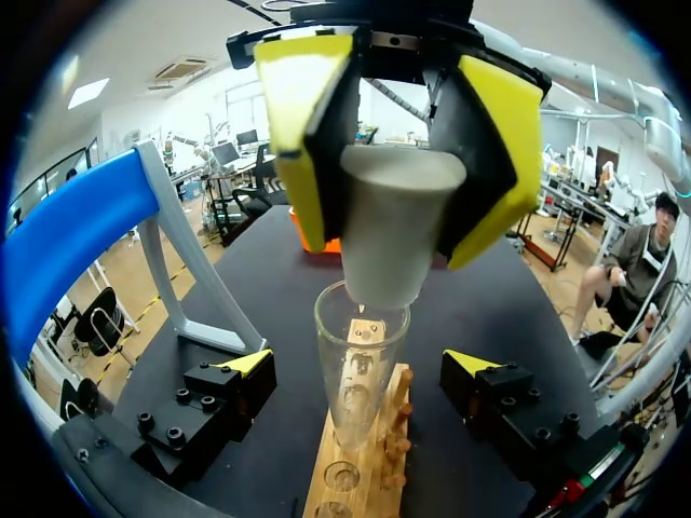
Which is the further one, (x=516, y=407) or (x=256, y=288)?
(x=256, y=288)

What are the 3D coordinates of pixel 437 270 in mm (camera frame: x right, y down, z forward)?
(153, 1, 410)

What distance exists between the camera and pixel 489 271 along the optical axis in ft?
1.336

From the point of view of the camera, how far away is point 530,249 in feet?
6.258

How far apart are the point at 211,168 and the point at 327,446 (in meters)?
2.827

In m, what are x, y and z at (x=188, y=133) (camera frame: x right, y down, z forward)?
(-3.317, -2.710, 3.006)

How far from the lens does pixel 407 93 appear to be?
368.4 cm

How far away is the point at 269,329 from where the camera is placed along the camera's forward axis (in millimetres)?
306

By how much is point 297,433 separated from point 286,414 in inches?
0.99

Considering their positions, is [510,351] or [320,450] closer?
[320,450]

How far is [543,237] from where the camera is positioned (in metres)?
2.253

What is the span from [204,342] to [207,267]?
0.497 feet

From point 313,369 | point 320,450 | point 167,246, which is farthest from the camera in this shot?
point 167,246

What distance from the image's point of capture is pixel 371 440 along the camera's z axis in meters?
0.173

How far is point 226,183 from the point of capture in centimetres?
220.1

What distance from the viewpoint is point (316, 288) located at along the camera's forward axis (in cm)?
37.3

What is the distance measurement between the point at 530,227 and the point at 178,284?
411.9 cm

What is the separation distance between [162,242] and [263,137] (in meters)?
3.790

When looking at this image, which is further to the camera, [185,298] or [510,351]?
[185,298]

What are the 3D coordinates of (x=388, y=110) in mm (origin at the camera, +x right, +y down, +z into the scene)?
(681, -3395, 3993)

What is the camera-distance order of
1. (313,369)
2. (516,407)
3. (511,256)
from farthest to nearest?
1. (511,256)
2. (313,369)
3. (516,407)

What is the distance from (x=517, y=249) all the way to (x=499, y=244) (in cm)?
186.0

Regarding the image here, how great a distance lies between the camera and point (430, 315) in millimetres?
323
